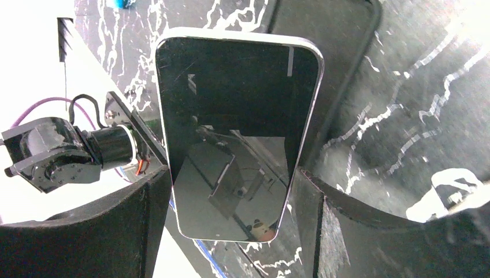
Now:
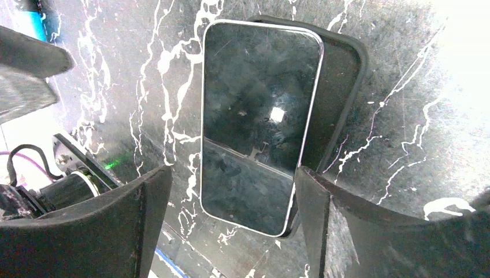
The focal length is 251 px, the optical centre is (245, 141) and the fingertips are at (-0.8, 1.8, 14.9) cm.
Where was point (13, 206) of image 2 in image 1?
[70, 137]
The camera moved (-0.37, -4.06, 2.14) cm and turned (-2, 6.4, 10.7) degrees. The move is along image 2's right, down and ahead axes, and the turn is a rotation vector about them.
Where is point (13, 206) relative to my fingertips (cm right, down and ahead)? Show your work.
Same point in image 1: (70, 137)
Lens distortion: small
Without the rotation = (70, 137) rotated by (2, -6.4, -10.7) degrees = (27, 166)
Parallax in y = 166 - 206 = -40 px
Pixels from centre = 166 - 141 = 25 px
Depth = (focal length × move down - pixels from centre × move ahead) / parallax = (251 × (-4.06) - 25 × 2.14) / (-40) = (-1019.06 - 53.5) / (-40) = -1072.56 / (-40) = 26.8 cm
Right of the camera ≈ -25.1 cm
Down from the camera ≈ 7.0 cm
Offset = (right, down, depth) - fingertips = (-25.1, 7.0, 26.8) - (-0.8, 1.8, 14.9) = (-24.3, 5.2, 11.9) cm
Between the fingers? no
